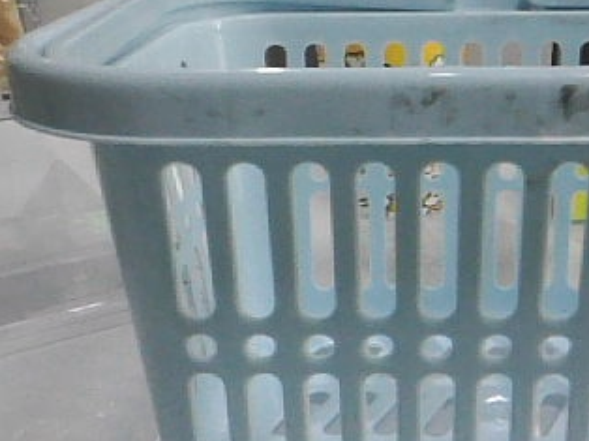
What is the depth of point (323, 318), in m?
0.293
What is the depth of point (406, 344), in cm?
29.6
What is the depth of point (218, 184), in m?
0.271
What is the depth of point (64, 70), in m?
0.247
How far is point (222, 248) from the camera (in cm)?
28.1
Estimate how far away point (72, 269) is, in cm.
56.8
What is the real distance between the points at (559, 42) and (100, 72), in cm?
26.0
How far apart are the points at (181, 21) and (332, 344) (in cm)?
20.6
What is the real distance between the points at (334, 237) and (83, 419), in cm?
20.7
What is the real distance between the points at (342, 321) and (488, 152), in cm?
7.2
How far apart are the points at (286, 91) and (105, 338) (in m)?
0.297
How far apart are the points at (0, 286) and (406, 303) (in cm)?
35.5
